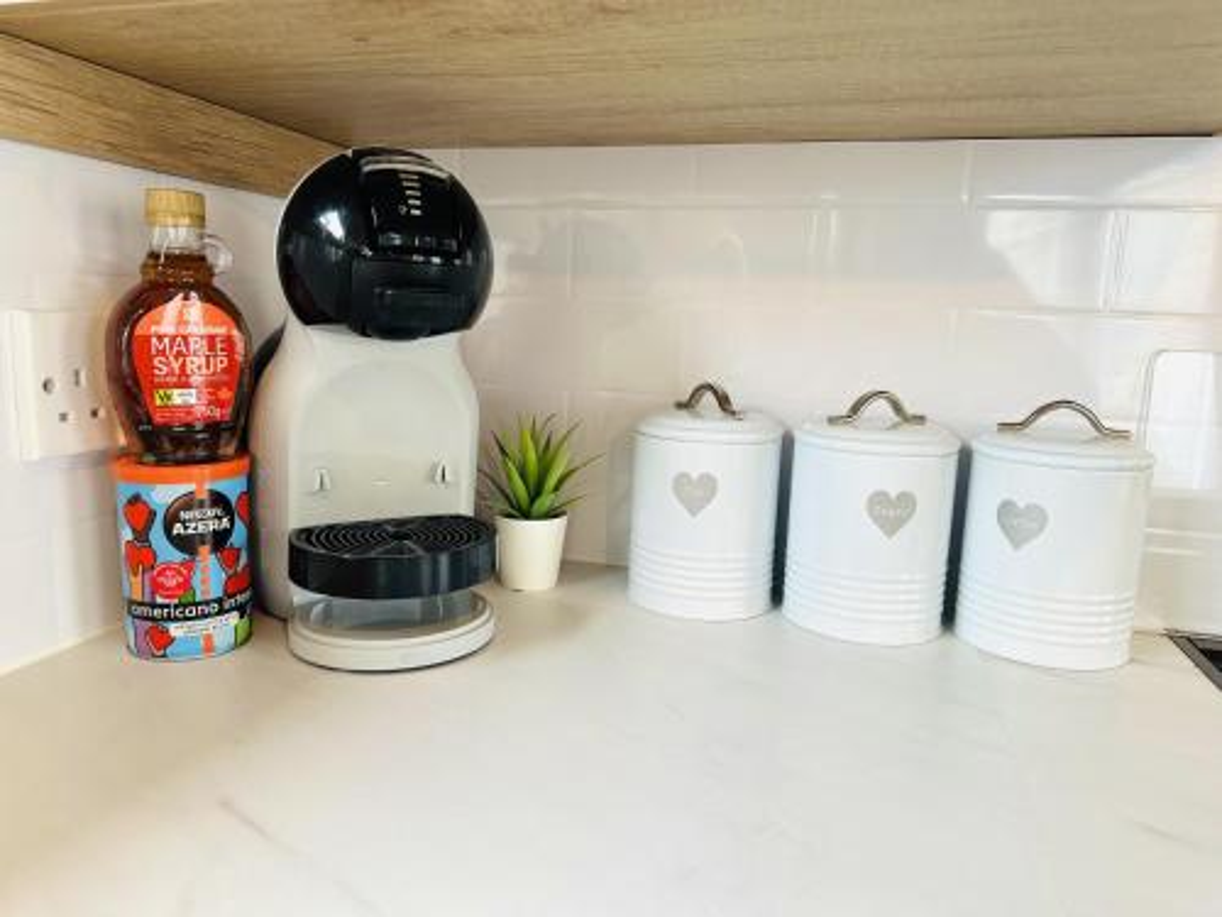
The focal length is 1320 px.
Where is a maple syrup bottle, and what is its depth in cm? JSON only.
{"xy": [177, 346], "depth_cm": 79.1}
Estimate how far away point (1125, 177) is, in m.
0.90
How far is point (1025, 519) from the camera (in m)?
0.85
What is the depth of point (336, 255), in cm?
78.8
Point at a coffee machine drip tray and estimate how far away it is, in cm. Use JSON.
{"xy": [392, 592], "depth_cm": 79.5}
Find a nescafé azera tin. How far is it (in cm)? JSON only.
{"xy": [184, 556], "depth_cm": 79.7}
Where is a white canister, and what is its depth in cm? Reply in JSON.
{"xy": [1054, 544], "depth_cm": 83.9}
